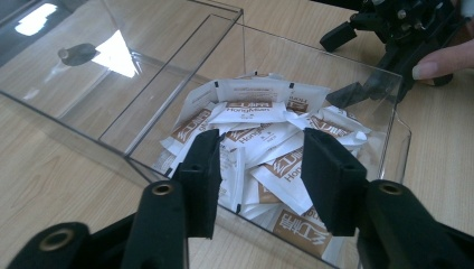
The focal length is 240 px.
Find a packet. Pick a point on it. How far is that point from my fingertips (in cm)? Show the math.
Where the fingertips would meet: pixel (257, 150), depth ≈ 11.4 cm
Packet: pixel (255, 112), depth ≈ 21.2 cm
Forward = object depth - fingertip depth = 21.2 - 11.4 = 9.8 cm
Right of the fingertips ≈ 0.6 cm
Down from the fingertips ≈ -2.7 cm
Total distance = √(forward² + right² + down²) = √(9.8² + 0.6² + (-2.7)²) = 10.2 cm
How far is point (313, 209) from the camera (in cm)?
17.2
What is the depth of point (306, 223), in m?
0.170
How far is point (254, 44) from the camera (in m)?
0.217
